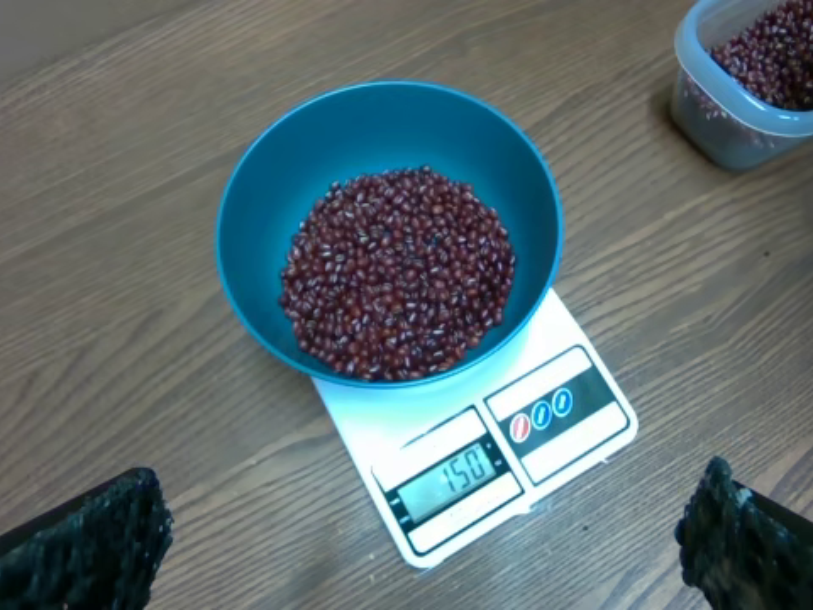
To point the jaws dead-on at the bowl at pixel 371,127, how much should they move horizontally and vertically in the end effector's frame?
Shift 3.7 cm left and 2.5 cm up.
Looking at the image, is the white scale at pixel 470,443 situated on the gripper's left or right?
I'm going with right.
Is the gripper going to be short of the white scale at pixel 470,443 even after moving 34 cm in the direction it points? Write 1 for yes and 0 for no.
0
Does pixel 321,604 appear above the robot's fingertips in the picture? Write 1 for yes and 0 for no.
0.
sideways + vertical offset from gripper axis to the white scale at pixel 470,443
Shift 2.0 cm right and 13.2 cm down.
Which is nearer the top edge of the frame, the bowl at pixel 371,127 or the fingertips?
The bowl at pixel 371,127 is closer to the top edge than the fingertips.
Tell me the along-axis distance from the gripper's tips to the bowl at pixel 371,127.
Something like 25.8 cm.
